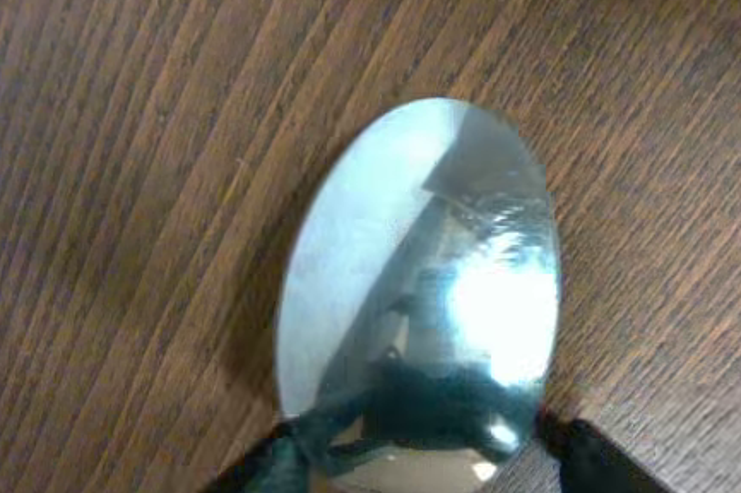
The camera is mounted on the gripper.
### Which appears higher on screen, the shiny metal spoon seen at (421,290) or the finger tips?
The shiny metal spoon seen at (421,290).

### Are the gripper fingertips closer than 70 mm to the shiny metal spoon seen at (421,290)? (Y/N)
Y.

